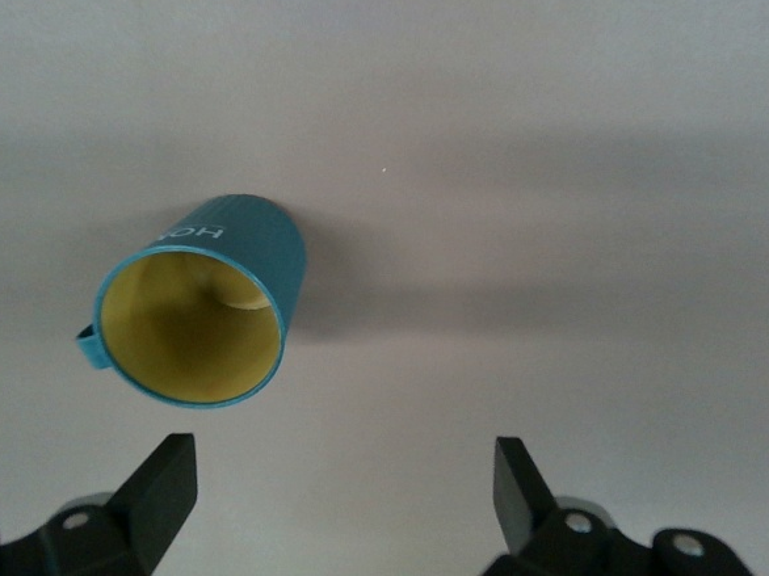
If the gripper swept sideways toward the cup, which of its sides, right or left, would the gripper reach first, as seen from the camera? right
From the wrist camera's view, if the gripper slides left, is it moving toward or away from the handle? toward
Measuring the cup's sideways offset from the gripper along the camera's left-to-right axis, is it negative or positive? negative
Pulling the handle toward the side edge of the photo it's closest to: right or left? left
